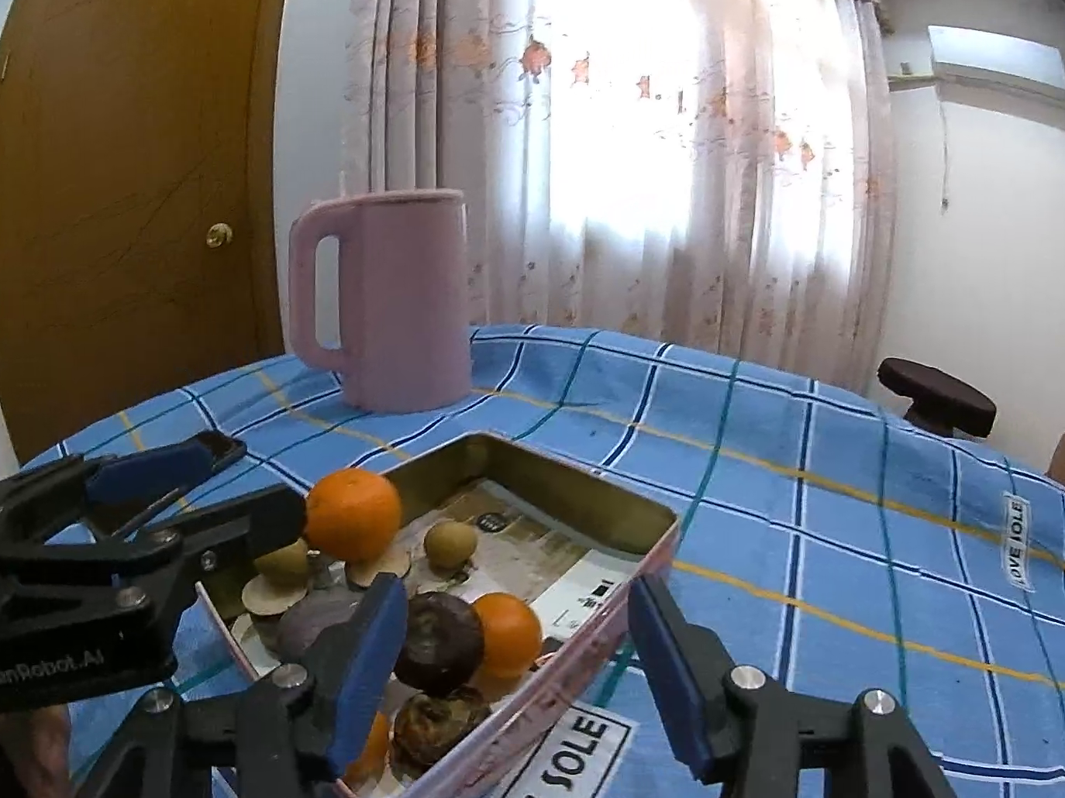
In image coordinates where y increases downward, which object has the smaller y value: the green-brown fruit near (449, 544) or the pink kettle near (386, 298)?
The pink kettle
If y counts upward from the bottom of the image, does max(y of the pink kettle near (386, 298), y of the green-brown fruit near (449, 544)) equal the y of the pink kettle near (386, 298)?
Yes
